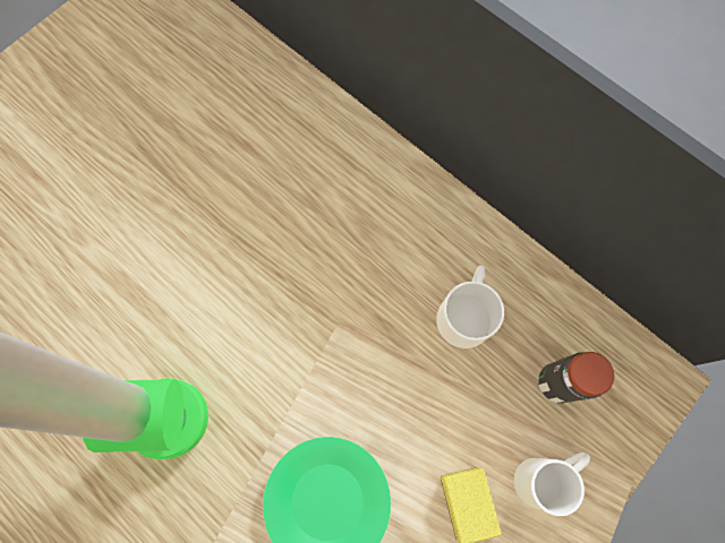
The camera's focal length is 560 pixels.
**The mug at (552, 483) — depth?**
Seen from the camera, the mug at (552, 483) lies at a depth of 812mm.

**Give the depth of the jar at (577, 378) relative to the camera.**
The distance between the lens and the jar at (577, 378) is 731mm.

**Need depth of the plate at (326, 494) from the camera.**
From the lens, the plate at (326, 494) is about 802mm away.

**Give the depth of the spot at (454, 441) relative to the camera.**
From the viewpoint of this photo, the spot at (454, 441) is 830mm away.

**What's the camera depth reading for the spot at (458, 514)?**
The distance from the camera to the spot at (458, 514) comes out to 766mm.

